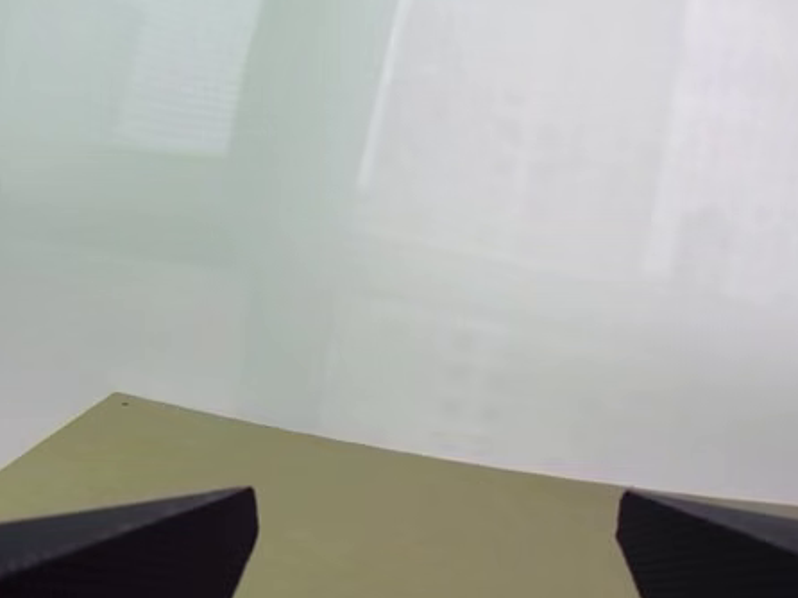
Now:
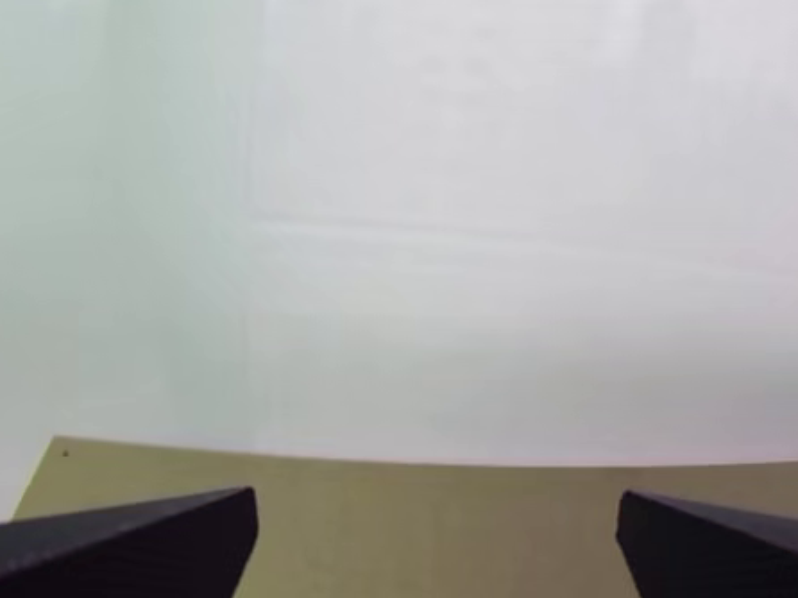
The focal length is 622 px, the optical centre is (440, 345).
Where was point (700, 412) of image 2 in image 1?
[770, 446]
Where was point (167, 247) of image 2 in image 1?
[277, 202]
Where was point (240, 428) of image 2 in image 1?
[310, 408]
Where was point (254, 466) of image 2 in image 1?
[322, 440]
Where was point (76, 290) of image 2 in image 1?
[175, 234]
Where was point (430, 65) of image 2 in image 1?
[533, 72]
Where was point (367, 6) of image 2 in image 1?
[485, 18]
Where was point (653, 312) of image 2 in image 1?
[725, 327]
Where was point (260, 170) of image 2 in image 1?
[378, 141]
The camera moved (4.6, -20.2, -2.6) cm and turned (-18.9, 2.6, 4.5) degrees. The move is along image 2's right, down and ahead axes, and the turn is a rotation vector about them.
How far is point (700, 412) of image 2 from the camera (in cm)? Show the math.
In image 1: (770, 446)
Lens distortion: too large to triangulate
Depth by eye ≈ 66.6 cm
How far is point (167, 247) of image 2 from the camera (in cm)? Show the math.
In image 1: (277, 202)
Lens distortion: too large to triangulate
Depth by eye ≈ 49.1 cm
